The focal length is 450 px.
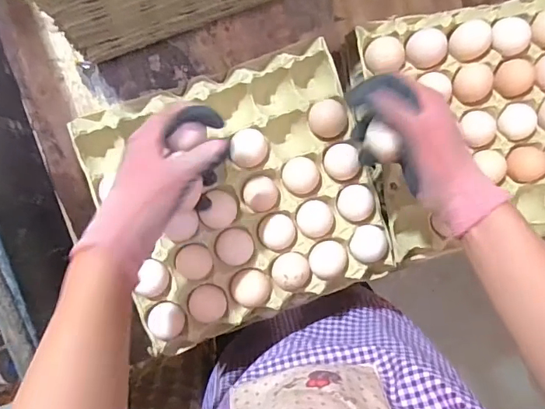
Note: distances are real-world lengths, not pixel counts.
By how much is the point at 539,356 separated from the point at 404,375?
0.418 feet

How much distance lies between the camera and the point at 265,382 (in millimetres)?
440

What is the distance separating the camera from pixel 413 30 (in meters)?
0.521

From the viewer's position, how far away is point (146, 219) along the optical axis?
35.1cm

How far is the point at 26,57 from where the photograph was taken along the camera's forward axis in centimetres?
63.0

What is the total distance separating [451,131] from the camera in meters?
0.379

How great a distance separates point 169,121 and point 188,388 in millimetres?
644

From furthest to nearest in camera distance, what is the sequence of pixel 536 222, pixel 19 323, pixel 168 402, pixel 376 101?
pixel 168 402 > pixel 536 222 > pixel 19 323 > pixel 376 101

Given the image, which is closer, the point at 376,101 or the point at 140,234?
the point at 140,234

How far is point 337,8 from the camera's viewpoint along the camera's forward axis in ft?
2.204

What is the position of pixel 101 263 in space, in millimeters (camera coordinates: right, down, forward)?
(-122, 42, 324)

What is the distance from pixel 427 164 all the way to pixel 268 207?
0.197 m

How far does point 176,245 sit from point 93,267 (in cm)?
18.5

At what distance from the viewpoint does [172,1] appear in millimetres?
503

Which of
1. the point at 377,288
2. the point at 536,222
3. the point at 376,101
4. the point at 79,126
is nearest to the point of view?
the point at 376,101

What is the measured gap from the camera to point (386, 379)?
44.0cm

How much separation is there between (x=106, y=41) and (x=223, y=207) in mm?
253

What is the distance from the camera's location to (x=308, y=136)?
512 millimetres

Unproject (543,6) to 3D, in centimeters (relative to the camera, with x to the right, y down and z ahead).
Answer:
(32.2, -23.5, 54.0)

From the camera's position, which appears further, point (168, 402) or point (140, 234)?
point (168, 402)

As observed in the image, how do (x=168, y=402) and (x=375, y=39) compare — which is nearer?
(x=375, y=39)

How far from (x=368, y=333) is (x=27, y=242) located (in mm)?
424

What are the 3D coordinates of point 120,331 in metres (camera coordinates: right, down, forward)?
(-0.111, 0.092, 0.330)
